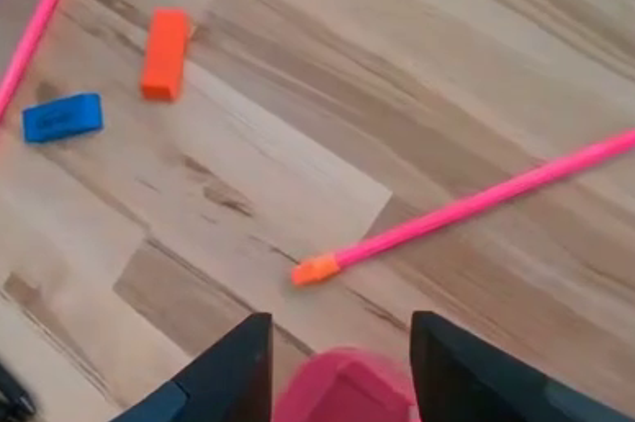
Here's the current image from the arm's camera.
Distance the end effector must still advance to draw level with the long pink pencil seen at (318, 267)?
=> About 5.8 in.
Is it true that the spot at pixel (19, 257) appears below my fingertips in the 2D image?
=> No.
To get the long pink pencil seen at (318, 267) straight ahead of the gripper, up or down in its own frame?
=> Down.
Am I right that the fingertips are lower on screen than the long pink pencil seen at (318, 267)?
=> Yes.
